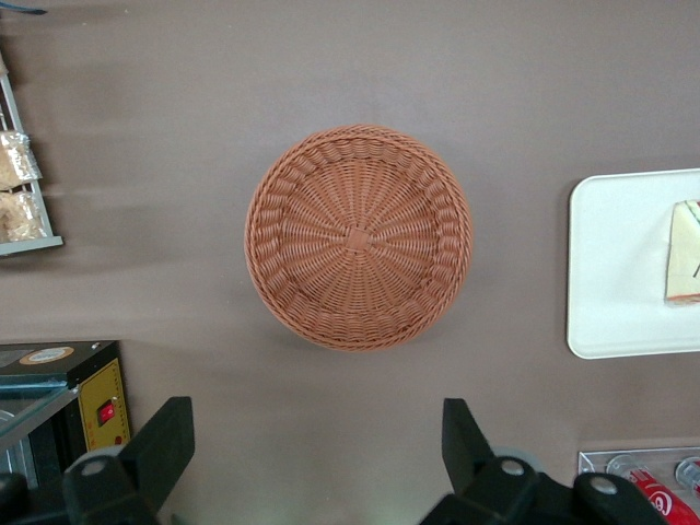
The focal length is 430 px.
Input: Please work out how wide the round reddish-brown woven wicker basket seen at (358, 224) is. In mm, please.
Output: 290 millimetres
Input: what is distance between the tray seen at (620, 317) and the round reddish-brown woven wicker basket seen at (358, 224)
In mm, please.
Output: 408 millimetres
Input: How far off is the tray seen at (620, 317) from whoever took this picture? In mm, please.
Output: 617 millimetres
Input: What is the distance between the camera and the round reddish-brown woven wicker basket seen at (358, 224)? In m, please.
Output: 0.585 metres
